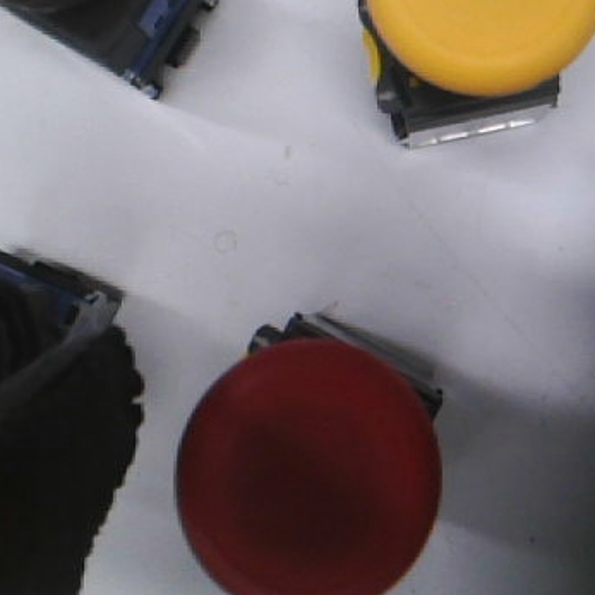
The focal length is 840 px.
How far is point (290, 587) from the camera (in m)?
0.119
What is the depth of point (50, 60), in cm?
20.3
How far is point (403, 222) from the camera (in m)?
0.200
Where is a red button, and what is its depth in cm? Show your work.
Pixel: (309, 460)
Endpoints: (177, 479), (439, 479)
Size in pixels = 439 − 177 = 262 px
Real size ≈ 3.8 cm
Distance = focal length × real size / size in pixels = 840 × 3.8 / 262 = 12.2 cm
